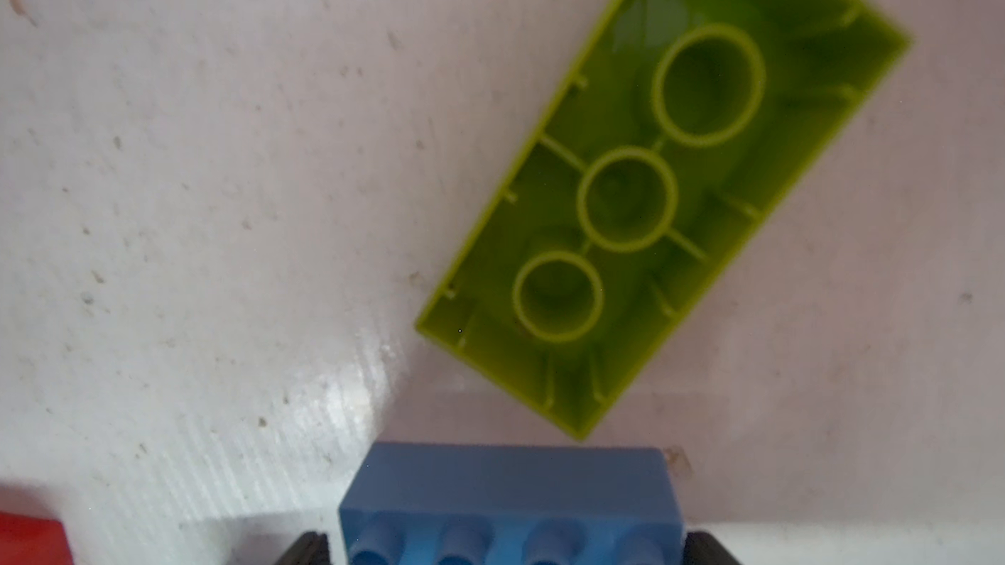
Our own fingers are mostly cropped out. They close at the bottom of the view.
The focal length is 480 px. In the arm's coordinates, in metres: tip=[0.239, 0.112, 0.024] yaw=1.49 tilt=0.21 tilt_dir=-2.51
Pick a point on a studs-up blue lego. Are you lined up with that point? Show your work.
Studs-up blue lego: pixel (514, 546)
Spot straight below the gripper: (496, 558)
Offset right in the image ≈ 0.003 m
Offset up in the image ≈ 0.007 m
Image right, in the arm's axes = (cos(yaw), sin(yaw)) = (cos(1.49), sin(1.49)) = (0.081, 0.997)
Image up, in the arm's axes = (-sin(yaw), cos(yaw)) = (-0.997, 0.081)
Move = offset right * image right + offset up * image up = 0.003 * (0.081, 0.997) + 0.007 * (-0.997, 0.081) = (-0.007, 0.004) m
Target = tip + move = (0.239, 0.112) + (-0.007, 0.004) = (0.232, 0.116) m
Distance to move = sqrt((-0.007)^2 + 0.004^2) = 0.008 m
Lined up (within 0.02 m)? 0.008 < 0.02, so yes
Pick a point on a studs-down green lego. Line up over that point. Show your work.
Studs-down green lego: pixel (736, 52)
Spot straight below the gripper: (496, 558)
Offset right in the image ≈ 0.031 m
Offset up in the image ≈ 0.085 m
Image right, in the arm's axes = (cos(yaw), sin(yaw)) = (cos(1.49), sin(1.49)) = (0.081, 0.997)
Image up, in the arm's axes = (-sin(yaw), cos(yaw)) = (-0.997, 0.081)
Move = offset right * image right + offset up * image up = 0.031 * (0.081, 0.997) + 0.085 * (-0.997, 0.081) = (-0.082, 0.038) m
Target = tip + move = (0.239, 0.112) + (-0.082, 0.038) = (0.157, 0.150) m
Distance to move = sqrt((-0.082)^2 + 0.038^2) = 0.090 m
Already lined up (within 0.02 m)? 0.090 >= 0.02, so no
